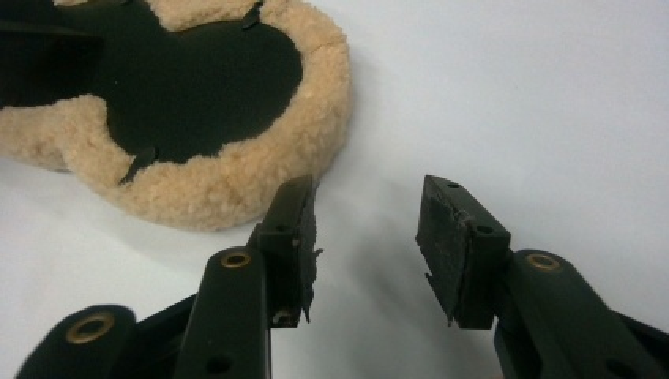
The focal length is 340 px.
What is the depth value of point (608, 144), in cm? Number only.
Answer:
14.6
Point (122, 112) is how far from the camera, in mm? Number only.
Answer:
151
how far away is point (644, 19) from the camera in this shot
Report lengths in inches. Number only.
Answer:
7.1
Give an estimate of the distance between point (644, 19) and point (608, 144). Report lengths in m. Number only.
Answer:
0.090
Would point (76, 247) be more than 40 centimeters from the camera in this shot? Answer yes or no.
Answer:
no
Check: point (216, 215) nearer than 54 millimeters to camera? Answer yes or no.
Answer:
no
